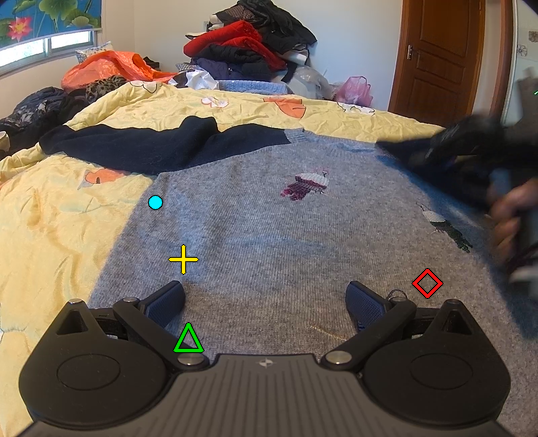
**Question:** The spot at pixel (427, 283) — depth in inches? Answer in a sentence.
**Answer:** It's about 5.8 inches away.

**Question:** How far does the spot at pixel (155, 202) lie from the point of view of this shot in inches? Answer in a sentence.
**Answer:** The spot at pixel (155, 202) sits about 7.8 inches away.

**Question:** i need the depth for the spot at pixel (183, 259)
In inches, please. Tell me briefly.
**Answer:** 6.2 inches from the camera.

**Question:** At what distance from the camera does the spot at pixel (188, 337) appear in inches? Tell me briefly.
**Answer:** 4.6 inches, roughly.

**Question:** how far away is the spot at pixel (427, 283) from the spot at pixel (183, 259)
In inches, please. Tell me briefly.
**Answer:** Best guess: 6.6 inches.

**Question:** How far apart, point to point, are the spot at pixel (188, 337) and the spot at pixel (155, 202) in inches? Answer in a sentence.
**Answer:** It's about 4.9 inches.

